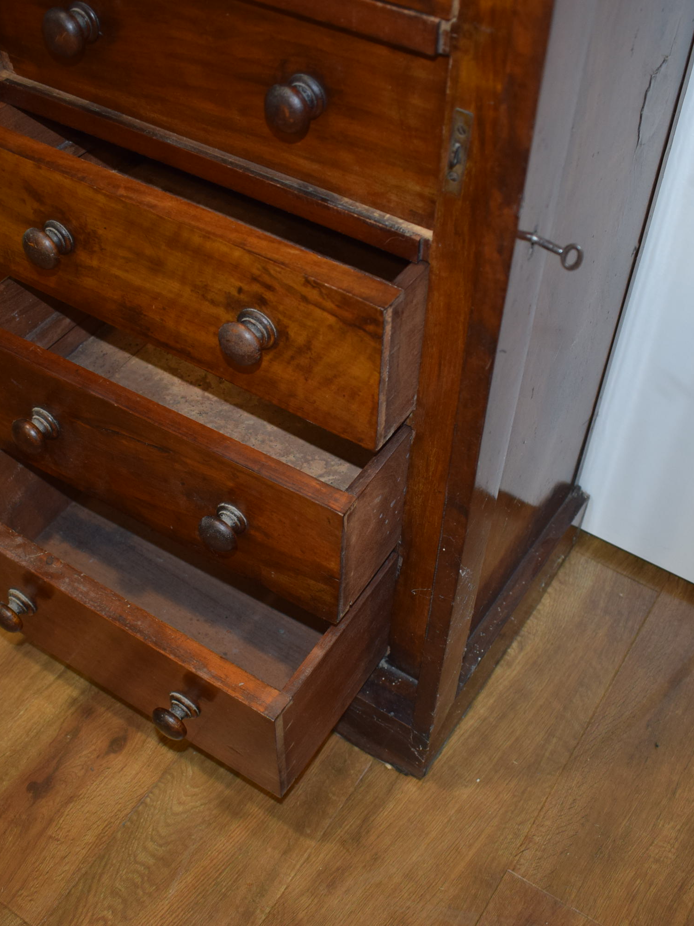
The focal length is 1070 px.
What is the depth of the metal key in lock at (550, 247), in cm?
80.9
